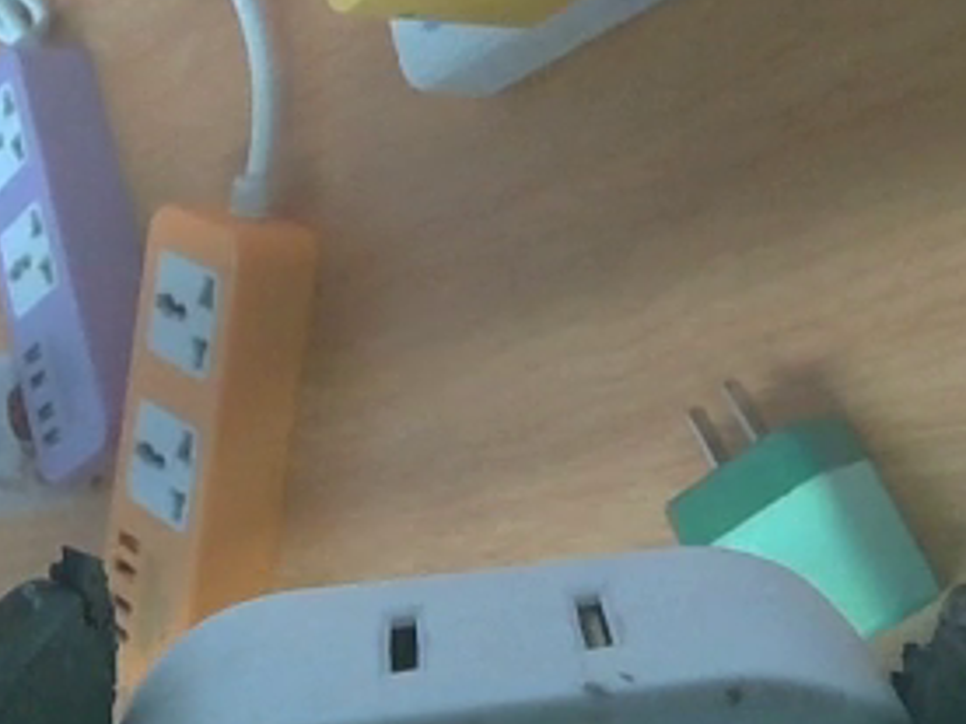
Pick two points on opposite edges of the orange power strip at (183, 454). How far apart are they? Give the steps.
True size: about 5.5 cm
Endpoints: (121, 446), (284, 467)
Apparent size = sqrt((284 - 121)^2 + (467 - 446)^2) = 164 px
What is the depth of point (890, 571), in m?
0.274
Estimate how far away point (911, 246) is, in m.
0.292
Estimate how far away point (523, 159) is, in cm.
36.9
